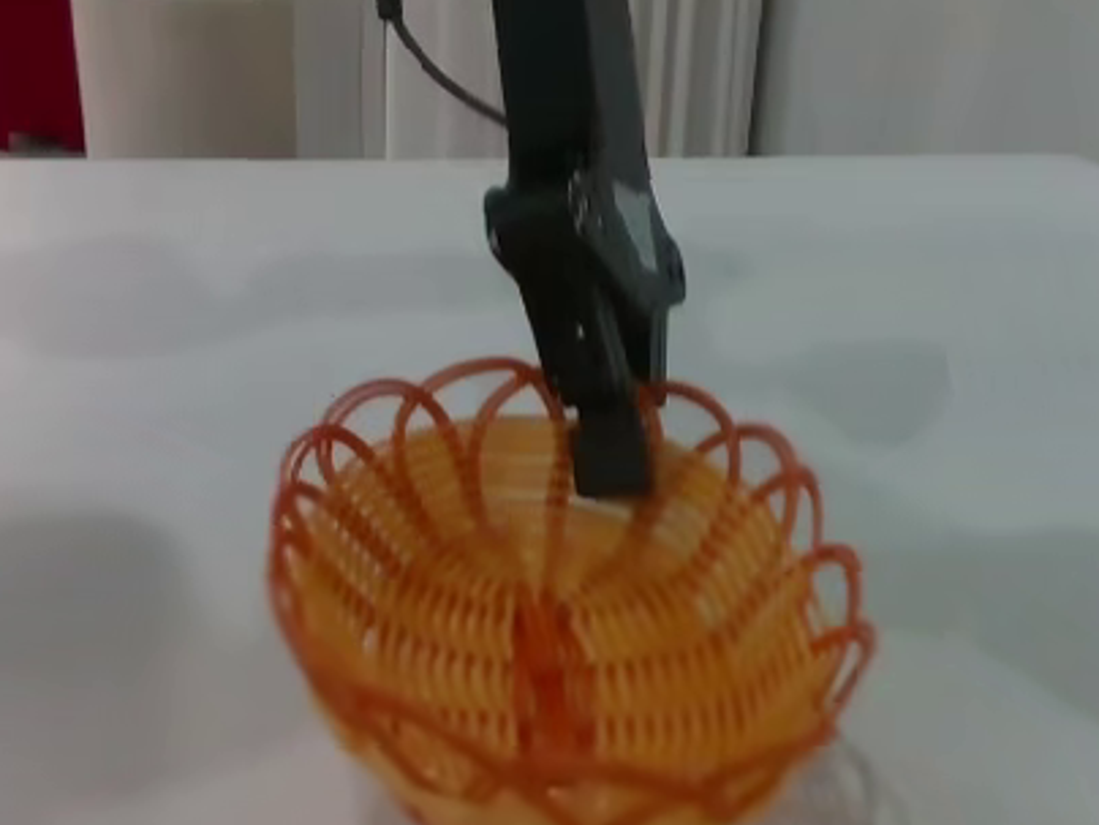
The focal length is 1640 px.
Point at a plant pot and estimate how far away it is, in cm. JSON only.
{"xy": [189, 72], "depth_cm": 225.2}
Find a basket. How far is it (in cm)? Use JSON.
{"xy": [580, 684], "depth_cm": 40.4}
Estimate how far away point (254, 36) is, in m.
2.258
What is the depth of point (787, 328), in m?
0.664
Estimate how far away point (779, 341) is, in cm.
64.9
